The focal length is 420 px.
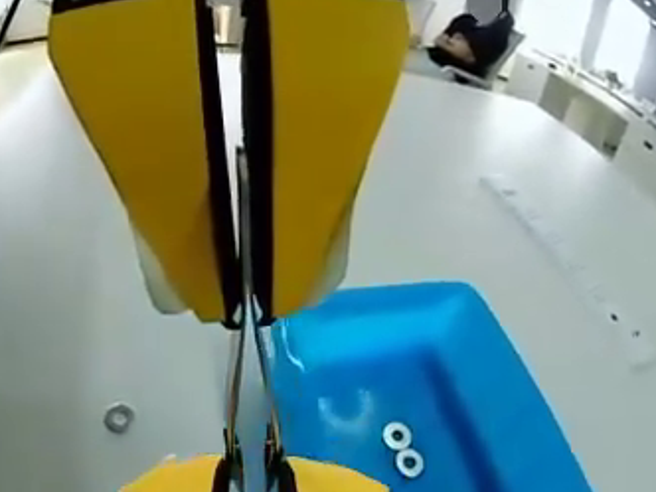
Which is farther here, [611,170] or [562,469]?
[611,170]

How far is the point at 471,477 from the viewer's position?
0.621 feet

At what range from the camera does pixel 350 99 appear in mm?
54

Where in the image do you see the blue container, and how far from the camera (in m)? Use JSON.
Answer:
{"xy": [477, 378], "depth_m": 0.217}

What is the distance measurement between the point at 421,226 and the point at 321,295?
1.054 ft

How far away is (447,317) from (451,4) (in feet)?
13.550

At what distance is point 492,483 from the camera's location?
0.609 ft

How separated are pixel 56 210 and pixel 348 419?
267 millimetres

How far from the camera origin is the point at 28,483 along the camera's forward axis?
0.129m

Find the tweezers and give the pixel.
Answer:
[240, 366]

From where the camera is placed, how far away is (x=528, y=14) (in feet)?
11.345

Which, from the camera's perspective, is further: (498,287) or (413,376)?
(498,287)

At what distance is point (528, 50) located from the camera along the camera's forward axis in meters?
3.002

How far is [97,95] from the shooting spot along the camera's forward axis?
0.045 m

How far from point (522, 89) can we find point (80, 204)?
3.310 m

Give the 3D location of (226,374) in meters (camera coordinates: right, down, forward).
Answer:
(-0.053, 0.068, 0.210)

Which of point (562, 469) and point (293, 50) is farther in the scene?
point (562, 469)

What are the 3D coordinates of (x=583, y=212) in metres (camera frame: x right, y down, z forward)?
(0.368, -0.052, 0.515)

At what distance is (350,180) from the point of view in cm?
5.7
